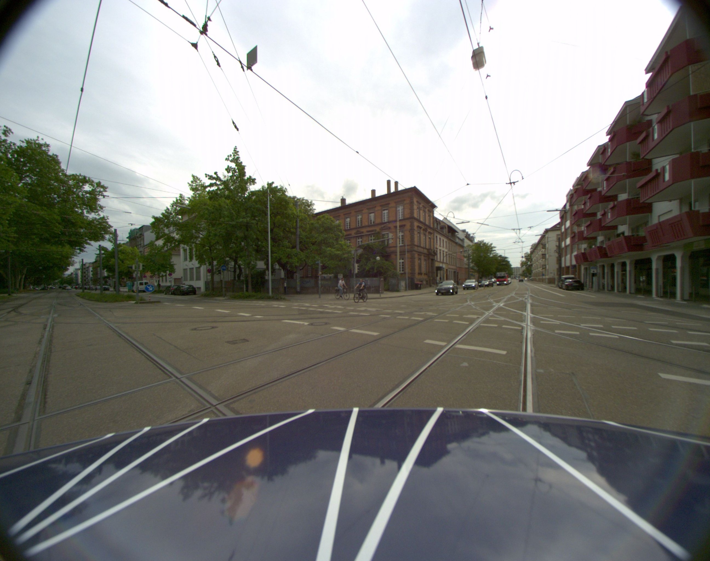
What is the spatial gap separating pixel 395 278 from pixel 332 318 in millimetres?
22223

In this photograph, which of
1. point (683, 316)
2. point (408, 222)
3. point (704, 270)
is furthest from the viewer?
point (408, 222)

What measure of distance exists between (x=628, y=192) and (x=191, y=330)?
29.4 metres

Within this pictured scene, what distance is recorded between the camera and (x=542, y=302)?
15.6 m

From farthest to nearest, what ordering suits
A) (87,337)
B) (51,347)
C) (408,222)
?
(408,222) > (87,337) > (51,347)

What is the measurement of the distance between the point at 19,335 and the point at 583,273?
178ft

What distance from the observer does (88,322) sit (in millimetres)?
11028

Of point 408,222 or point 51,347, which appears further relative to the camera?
point 408,222

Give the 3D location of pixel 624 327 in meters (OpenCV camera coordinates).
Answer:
(8.14, 1.33, 7.58)

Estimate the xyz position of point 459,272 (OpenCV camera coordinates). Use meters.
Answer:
(28.32, -2.83, 68.44)

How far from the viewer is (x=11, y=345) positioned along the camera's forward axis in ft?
23.0

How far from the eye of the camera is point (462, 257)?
72.7 m

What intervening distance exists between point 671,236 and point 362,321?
1776 cm

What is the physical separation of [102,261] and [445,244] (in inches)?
3308

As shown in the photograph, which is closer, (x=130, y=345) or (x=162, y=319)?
(x=130, y=345)

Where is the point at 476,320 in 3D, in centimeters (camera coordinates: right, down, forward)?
(439, 137, 911)

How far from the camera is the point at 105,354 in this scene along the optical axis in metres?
5.90

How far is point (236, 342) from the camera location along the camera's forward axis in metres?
6.90

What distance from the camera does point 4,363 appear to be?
5.33m

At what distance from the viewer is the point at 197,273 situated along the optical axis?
144 feet

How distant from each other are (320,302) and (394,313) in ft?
32.8

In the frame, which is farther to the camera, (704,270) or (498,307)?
(704,270)

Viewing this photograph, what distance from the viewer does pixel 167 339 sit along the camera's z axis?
728 cm
